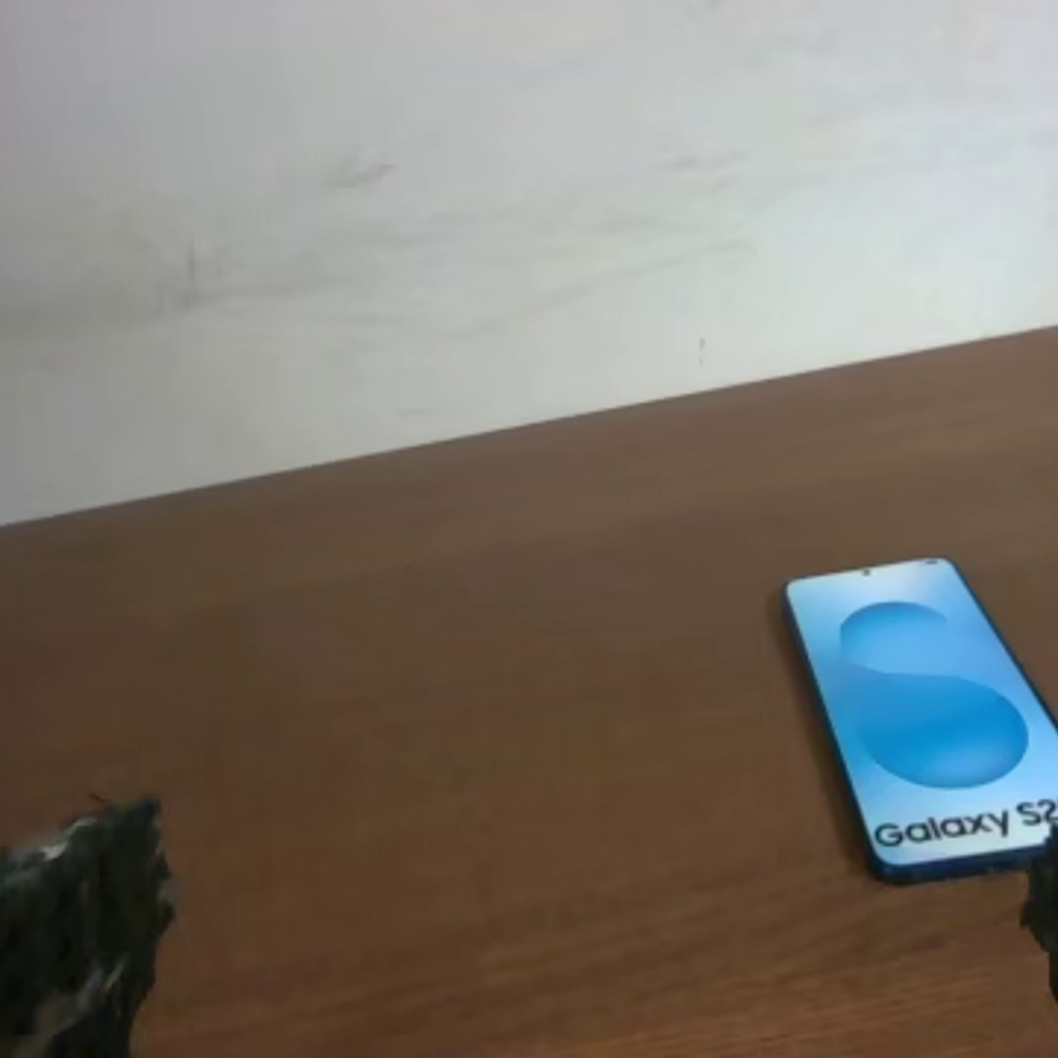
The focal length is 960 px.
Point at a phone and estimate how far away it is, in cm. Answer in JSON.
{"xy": [965, 774], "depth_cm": 31.0}
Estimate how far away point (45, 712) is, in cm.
42.9
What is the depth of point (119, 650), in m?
0.464
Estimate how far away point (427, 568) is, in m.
0.491
